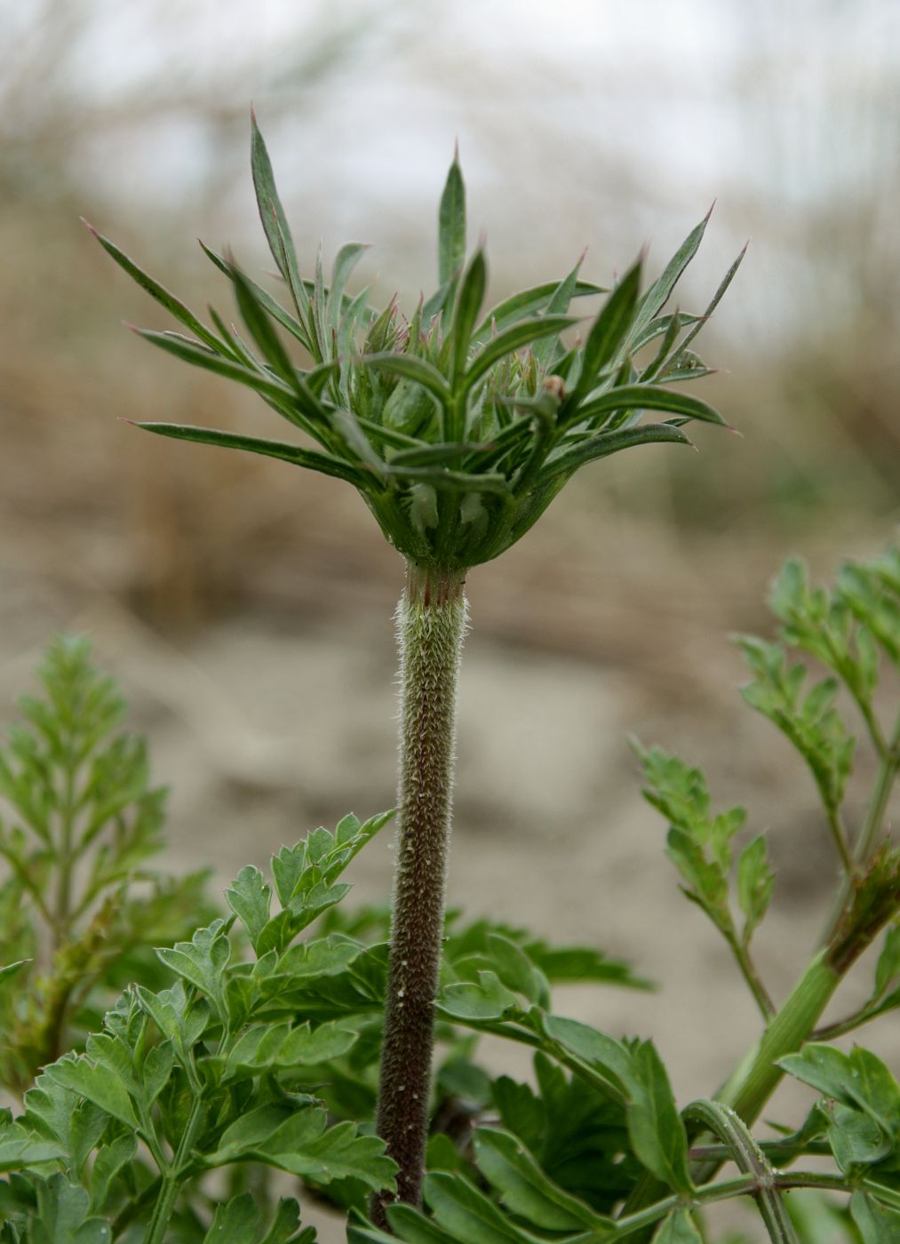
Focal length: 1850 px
Please, the length of the young leaf at column 261, row 448?
A: 0.028 m
B: 0.044 m
C: 0.017 m
D: 0.011 m
A
How wide does the hand have to open to take the hairy stem at column 417, row 862?
0.006 m.
distance from the young leaf at column 261, row 448 to the hairy stem at column 417, row 862?
A: 0.058 m
B: 0.115 m
A
depth from camera for the hairy stem at column 417, row 862
A: 0.115 m
B: 0.236 m
C: 0.487 m
B
Depth of the young leaf at column 261, row 448 from the viewer?
A: 0.415 m
B: 0.214 m
B
